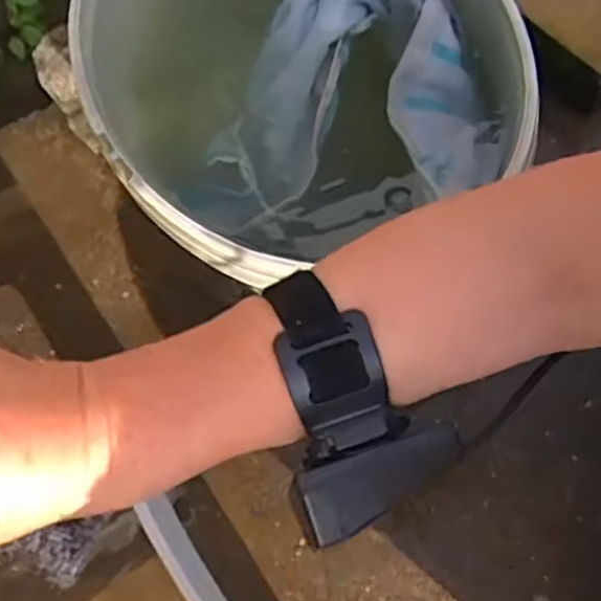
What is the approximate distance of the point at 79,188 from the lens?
2.696ft

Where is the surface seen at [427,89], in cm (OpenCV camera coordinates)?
(9.9, -15.9, 54.7)

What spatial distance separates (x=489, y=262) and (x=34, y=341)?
0.615 m

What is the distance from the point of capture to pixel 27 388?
0.260 m

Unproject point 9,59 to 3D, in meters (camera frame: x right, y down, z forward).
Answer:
(-0.593, -0.499, 1.668)

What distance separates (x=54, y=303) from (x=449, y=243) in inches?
23.42

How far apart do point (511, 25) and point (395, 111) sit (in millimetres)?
104

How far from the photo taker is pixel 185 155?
0.616 meters

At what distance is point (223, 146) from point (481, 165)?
0.692ft

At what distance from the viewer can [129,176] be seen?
1.744ft

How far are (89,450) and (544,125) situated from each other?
0.633m

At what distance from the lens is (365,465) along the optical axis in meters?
0.273

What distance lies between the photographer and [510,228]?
272 mm

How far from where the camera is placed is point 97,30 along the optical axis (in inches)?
22.17

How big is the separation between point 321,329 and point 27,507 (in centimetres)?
11.5

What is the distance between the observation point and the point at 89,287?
2.614 feet

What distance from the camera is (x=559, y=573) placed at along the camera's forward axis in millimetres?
608

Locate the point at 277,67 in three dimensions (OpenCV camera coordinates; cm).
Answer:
(-1.3, -17.7, 57.3)
